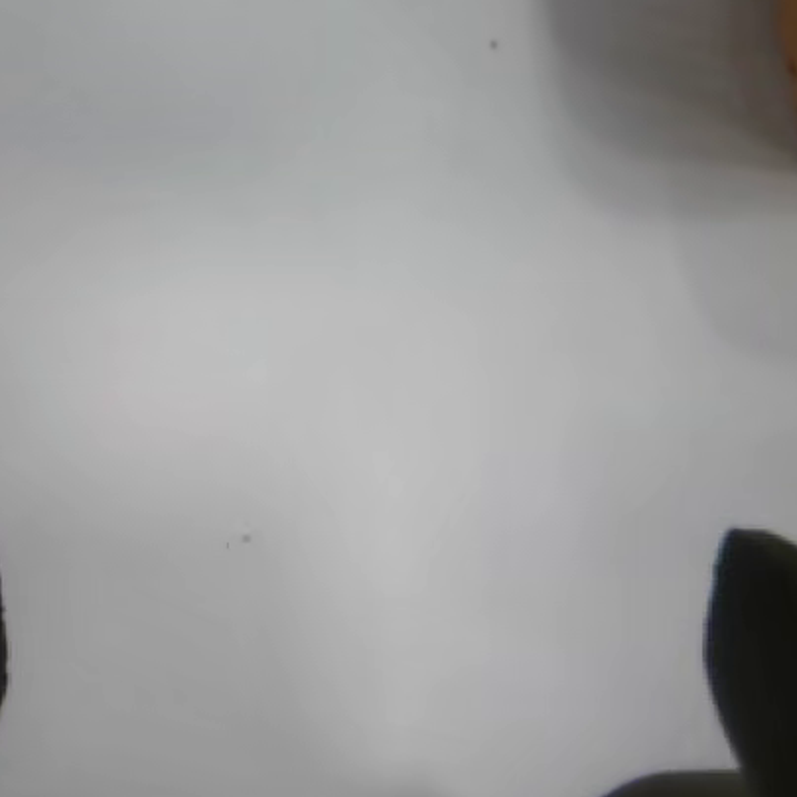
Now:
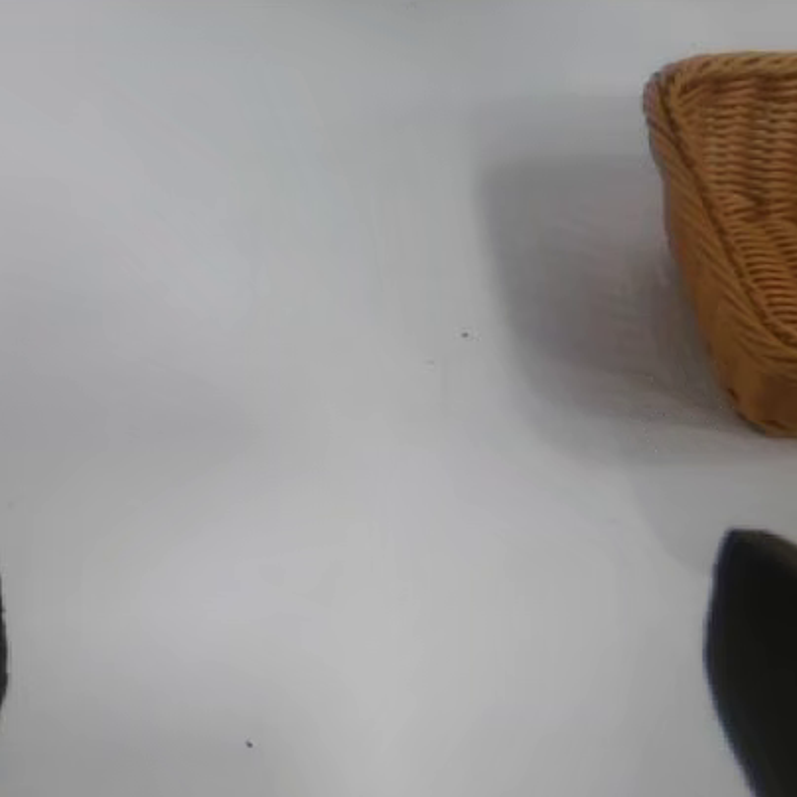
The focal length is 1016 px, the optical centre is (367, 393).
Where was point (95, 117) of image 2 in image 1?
out of view
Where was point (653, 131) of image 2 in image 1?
out of view
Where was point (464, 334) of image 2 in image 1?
[493, 39]
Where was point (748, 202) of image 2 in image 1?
out of view
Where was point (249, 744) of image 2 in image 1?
[238, 534]
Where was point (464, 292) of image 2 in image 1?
out of view
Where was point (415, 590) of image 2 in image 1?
[423, 365]
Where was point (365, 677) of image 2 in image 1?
[365, 463]
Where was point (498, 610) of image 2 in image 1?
[515, 389]
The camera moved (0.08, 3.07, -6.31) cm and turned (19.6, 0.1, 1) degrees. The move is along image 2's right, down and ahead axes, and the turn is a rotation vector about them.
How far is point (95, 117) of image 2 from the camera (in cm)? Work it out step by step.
Match in image 1: out of view, so can't triangulate
Depth ≈ 58.4 cm
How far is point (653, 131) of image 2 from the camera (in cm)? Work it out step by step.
Match in image 1: out of view, so can't triangulate
Depth ≈ 46.2 cm
